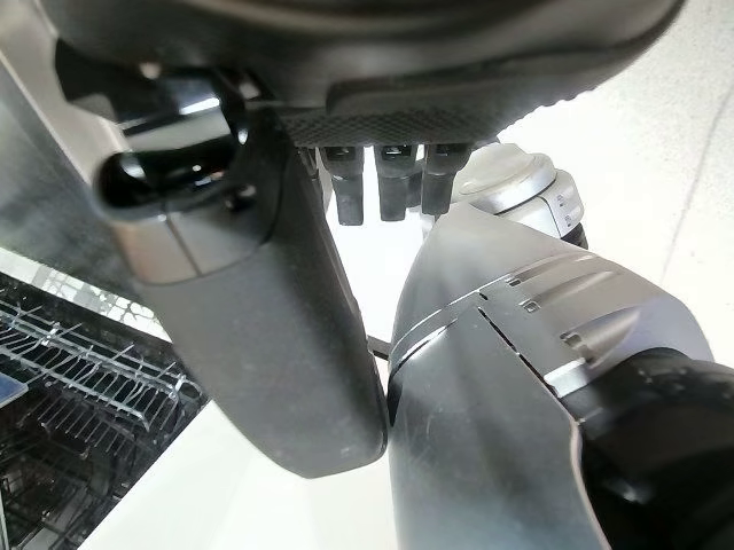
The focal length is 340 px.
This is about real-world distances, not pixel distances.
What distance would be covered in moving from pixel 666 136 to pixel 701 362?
2.248 feet

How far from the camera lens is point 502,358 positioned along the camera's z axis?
9.4cm

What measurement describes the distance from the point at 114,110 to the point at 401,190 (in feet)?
0.377

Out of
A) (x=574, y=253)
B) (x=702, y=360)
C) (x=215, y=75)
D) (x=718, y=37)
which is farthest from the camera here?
(x=718, y=37)

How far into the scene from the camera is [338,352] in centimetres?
6.8

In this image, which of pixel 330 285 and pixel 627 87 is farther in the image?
pixel 627 87

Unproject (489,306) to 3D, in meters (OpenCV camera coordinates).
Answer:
(0.039, 0.006, 0.109)

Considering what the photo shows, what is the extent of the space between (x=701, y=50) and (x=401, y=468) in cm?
76.3

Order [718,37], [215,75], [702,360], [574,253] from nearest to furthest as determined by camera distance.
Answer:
1. [215,75]
2. [702,360]
3. [574,253]
4. [718,37]

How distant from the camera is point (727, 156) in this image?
1.817ft

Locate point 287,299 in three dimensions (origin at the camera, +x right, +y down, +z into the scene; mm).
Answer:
(-13, 2, 57)

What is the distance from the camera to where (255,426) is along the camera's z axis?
0.077 metres

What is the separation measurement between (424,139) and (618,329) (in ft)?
0.212

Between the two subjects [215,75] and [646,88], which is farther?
[646,88]

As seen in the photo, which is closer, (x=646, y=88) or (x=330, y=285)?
(x=330, y=285)

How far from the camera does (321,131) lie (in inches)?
2.67

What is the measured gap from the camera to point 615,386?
0.076 metres

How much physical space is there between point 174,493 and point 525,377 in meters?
0.440

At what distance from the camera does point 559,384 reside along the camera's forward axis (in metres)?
0.081

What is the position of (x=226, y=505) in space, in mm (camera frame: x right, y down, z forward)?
(-154, 243, 387)

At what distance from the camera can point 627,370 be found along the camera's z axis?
3.04 inches

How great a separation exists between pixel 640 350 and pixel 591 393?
1.8 cm

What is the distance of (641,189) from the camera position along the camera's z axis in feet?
1.948
